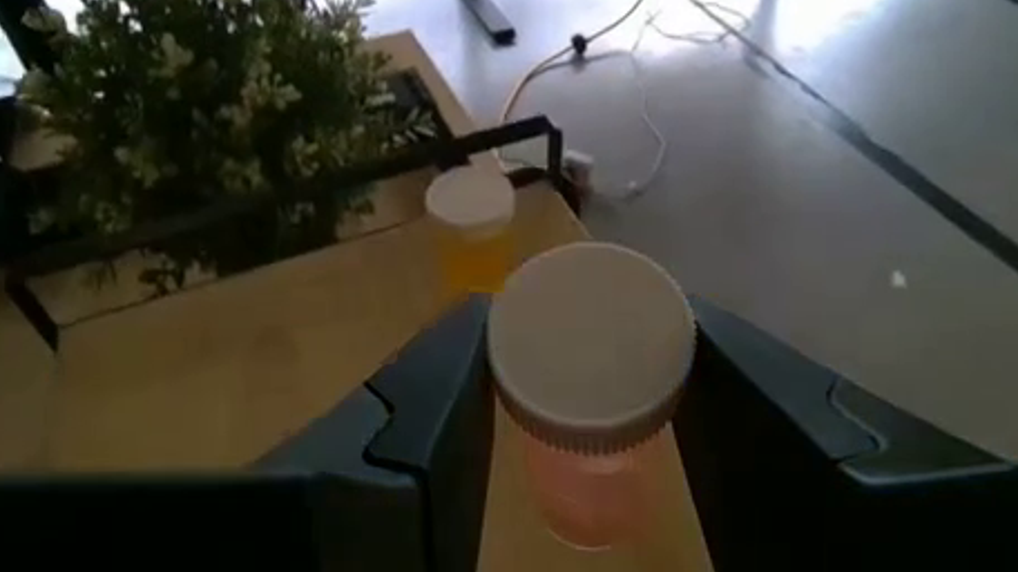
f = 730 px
Determine whether the white cap at (472, 193) is wider than 4.8 centimetres.
nope
Please report the distance between the lens and the white cap at (472, 193).
21.8 centimetres
how far away is the light pink medicine bottle at (590, 316) from the camera in this shot
9.1 centimetres
